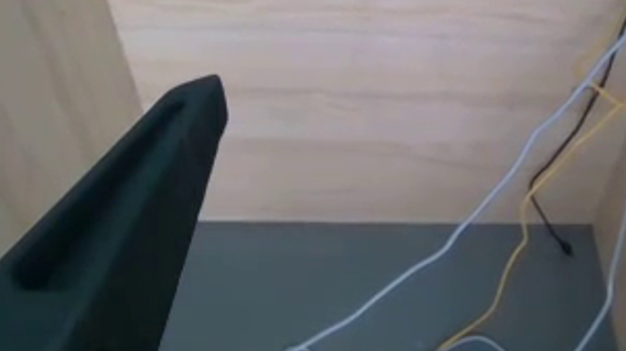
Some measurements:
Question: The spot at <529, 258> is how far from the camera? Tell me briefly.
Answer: Maybe 1138 mm.

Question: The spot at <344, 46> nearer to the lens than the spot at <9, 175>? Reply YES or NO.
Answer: NO.

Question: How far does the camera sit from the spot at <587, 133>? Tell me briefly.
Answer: 997 mm, roughly.

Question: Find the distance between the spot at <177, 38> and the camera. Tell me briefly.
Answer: Roughly 947 mm.

